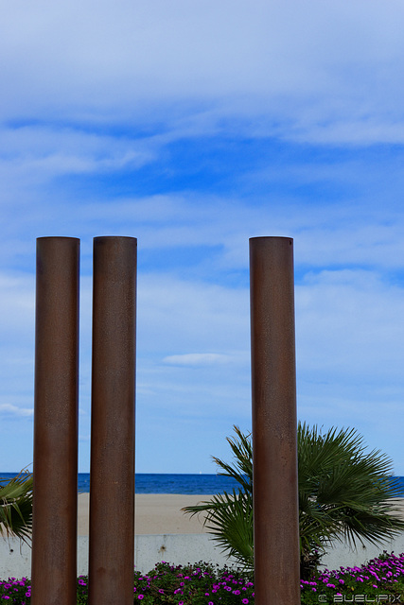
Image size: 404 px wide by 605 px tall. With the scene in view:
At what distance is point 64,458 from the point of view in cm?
1179

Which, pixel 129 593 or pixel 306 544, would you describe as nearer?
pixel 129 593

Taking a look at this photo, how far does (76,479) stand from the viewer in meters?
12.1

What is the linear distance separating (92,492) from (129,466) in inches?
15.3

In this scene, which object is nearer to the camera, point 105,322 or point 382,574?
point 105,322

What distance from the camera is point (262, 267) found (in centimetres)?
1215

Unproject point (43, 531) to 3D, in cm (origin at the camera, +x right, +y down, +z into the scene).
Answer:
(-135, 194, 1170)

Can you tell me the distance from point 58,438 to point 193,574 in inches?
178

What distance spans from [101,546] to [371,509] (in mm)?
3470

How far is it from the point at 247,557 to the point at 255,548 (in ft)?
5.44

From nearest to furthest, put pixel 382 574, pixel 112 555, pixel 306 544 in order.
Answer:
pixel 112 555
pixel 306 544
pixel 382 574

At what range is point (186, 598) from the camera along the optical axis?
46.6 ft

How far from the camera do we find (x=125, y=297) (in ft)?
39.4

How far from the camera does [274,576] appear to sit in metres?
11.7

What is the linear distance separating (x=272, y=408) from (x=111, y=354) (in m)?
1.47

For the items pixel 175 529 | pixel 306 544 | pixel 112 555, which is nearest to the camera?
pixel 112 555

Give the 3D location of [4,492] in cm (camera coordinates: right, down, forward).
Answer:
(-182, 175, 1270)

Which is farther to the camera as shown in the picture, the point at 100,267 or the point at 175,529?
the point at 175,529

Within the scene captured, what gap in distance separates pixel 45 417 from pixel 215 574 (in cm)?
499

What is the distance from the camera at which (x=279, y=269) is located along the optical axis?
12.2 m

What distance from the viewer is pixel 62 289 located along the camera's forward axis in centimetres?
1203

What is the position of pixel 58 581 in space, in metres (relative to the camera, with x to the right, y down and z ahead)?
(-1.22, 2.37, 11.70)

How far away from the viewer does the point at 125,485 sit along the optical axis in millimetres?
11742
